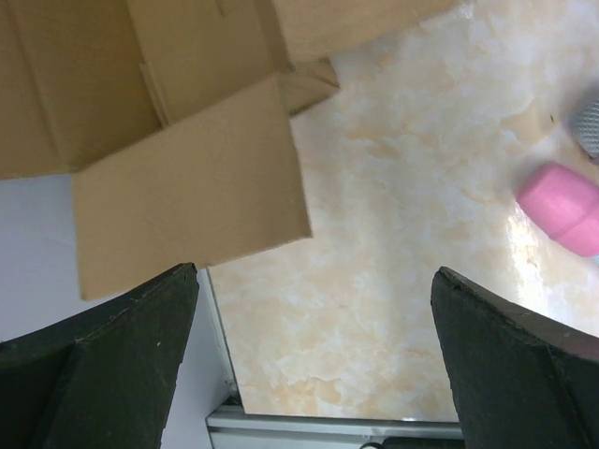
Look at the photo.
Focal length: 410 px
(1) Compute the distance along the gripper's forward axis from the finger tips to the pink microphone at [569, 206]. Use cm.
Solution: Around 9.7 cm forward.
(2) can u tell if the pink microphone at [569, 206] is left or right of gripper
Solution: That's right.
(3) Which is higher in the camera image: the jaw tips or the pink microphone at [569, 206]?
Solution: In the camera image, the pink microphone at [569, 206] appears higher than the jaw tips.
